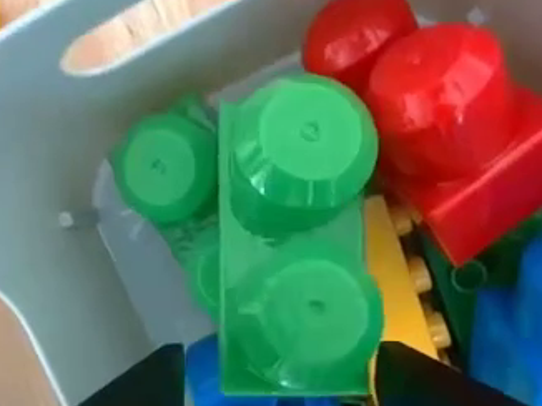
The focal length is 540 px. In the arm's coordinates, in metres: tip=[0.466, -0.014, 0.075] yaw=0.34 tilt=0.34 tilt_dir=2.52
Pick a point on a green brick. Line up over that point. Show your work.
Green brick: at (300, 253)
Where the gripper would land: (279, 364)
Gap right in the image ≈ 0.005 m
Gap up in the image ≈ 0.023 m
Image right, in the arm's axes = (cos(yaw), sin(yaw)) = (cos(0.34), sin(0.34)) = (0.943, 0.333)
Image up, in the arm's axes = (-sin(yaw), cos(yaw)) = (-0.333, 0.943)
Move = gap right × image right + gap up × image up = 0.005 × (0.943, 0.333) + 0.023 × (-0.333, 0.943) = (-0.003, 0.023) m
New position = tip + move = (0.466, -0.014) + (-0.003, 0.023) = (0.463, 0.009) m
Distance to move = √((-0.003)² + 0.023²) = 0.023 m
Lined up already (within 0.02 m)? 0.023 ≥ 0.02, so no
